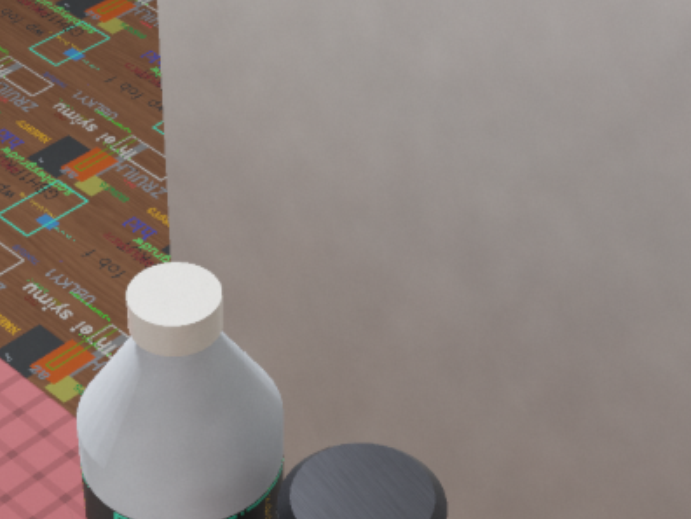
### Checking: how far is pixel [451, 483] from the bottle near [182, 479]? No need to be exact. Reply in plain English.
Straight line: 56 cm.

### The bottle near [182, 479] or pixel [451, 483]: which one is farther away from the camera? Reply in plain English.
That would be pixel [451, 483].

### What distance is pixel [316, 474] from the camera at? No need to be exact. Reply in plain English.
Looks like 58 cm.

